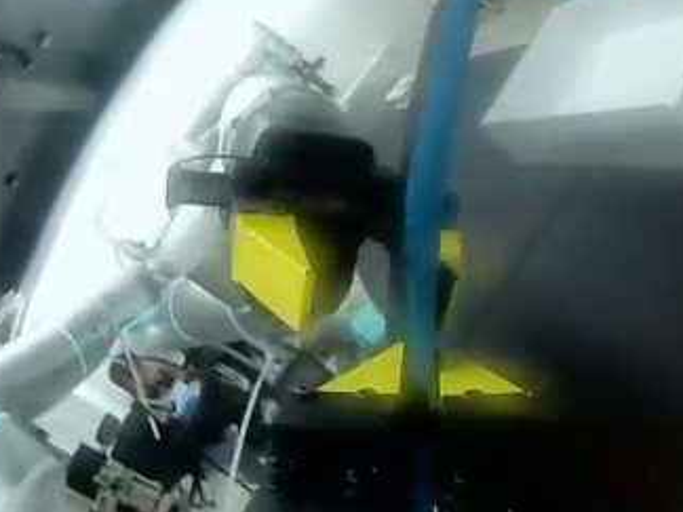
Euclidean pixel (x=207, y=382)–pixel (x=243, y=72) (centimetres) = 148
estimated depth of pixel (x=669, y=336) (centimetres) = 31
pixel (x=121, y=197) z distance from camera (centimetres) = 184
pixel (x=243, y=72)/pixel (x=492, y=125) farther from lens = pixel (x=243, y=72)
pixel (x=502, y=272) vs pixel (x=207, y=382) farther = pixel (x=207, y=382)
estimated depth of pixel (x=176, y=72) (centimetres) = 391
real distance pixel (x=492, y=125) to pixel (x=502, y=272) (centimetres) = 23
